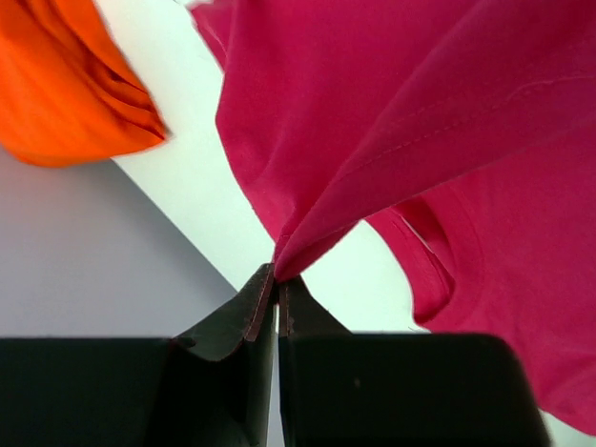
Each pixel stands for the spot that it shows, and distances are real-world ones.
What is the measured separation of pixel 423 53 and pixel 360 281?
19.7cm

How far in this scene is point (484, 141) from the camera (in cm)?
18.2

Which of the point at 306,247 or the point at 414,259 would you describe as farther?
the point at 414,259

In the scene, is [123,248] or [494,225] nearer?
[494,225]

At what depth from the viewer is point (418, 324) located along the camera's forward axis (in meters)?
0.31

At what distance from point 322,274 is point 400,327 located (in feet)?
0.29

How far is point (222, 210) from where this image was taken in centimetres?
35.6

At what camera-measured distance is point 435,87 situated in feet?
0.57

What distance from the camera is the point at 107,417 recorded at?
29 mm

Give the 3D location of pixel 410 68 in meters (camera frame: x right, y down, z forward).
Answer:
(0.059, -0.082, 0.197)

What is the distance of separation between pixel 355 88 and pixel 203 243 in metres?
0.25

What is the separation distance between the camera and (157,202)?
39.8 cm

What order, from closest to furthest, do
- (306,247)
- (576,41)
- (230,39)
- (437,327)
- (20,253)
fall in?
(306,247) → (576,41) → (230,39) → (437,327) → (20,253)

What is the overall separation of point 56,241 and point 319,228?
32.0 centimetres

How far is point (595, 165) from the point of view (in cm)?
19.3

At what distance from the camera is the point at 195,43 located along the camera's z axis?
257mm

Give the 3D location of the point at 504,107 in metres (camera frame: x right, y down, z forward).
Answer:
(0.099, -0.056, 0.179)

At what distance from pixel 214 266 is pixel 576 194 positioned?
341 millimetres

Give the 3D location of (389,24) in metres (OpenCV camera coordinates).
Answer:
(0.047, -0.102, 0.191)

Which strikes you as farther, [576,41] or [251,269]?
[251,269]

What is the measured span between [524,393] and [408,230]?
0.783 ft

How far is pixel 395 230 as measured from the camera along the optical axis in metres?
0.27

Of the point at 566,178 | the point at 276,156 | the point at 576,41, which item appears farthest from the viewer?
the point at 276,156
